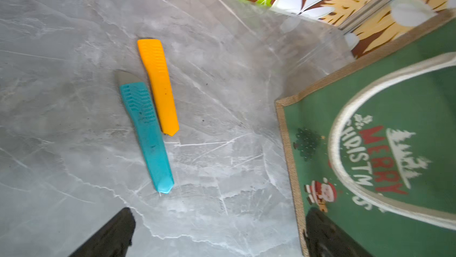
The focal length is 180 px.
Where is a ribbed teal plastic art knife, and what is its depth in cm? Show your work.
Pixel: (138, 104)
Edge pixels: (127, 72), (168, 192)
Apparent span = √((168 − 127)² + (192 − 72)²) = 127 px
Actual span ≈ 16.2 cm
Distance from the camera = focal length × actual span / apparent span = 180 × 16.2 / 127 = 23.0 cm
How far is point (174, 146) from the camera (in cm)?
25.4
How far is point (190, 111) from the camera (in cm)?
28.1
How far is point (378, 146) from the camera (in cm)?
22.4
